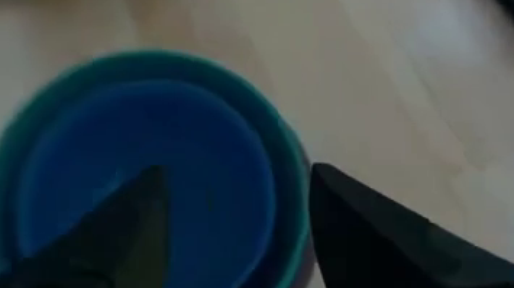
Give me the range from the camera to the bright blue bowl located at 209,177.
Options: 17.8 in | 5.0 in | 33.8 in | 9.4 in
9.4 in
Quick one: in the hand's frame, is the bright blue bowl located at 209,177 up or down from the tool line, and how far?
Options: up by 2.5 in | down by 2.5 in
down by 2.5 in
